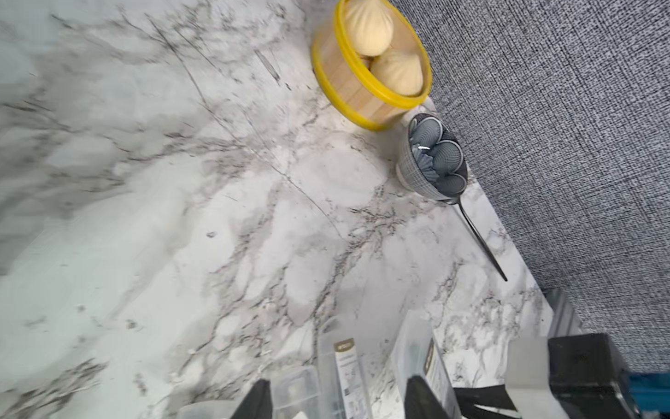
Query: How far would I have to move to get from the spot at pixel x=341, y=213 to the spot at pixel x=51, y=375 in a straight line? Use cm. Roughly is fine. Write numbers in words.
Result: twenty-six centimetres
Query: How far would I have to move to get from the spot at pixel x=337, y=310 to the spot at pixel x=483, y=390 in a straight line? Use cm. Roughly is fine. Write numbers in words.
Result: fourteen centimetres
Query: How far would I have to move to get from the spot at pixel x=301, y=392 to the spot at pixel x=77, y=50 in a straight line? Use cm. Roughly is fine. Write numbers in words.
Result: thirty-two centimetres
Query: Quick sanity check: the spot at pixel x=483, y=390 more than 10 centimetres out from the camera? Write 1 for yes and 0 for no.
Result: 1
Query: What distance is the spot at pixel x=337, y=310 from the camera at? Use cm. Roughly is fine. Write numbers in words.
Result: thirty-one centimetres
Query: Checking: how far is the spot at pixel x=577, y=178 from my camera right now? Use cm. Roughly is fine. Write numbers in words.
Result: fifty-three centimetres
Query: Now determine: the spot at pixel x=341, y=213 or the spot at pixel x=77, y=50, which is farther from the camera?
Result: the spot at pixel x=341, y=213
